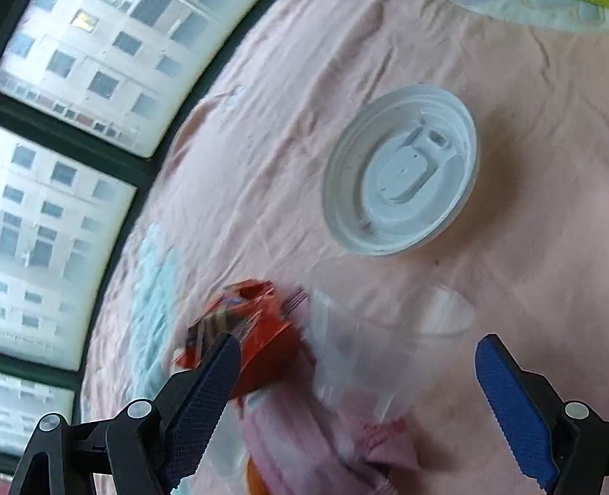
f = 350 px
pixel (414,0) depth (from camera) (centimetres)	21.9
camera-to-pixel (564,354) distance (centimetres)	9.7
nearest to cam (pixel (294,339)|pixel (407,72))	pixel (294,339)
pixel (454,276) depth value (centimetres)	14.2
pixel (108,494) distance from viewpoint (centimetres)	44.6
pixel (205,6) depth estimate (centimetres)	48.8
distance between pixel (564,354) and pixel (205,6) (centimetres)	66.4
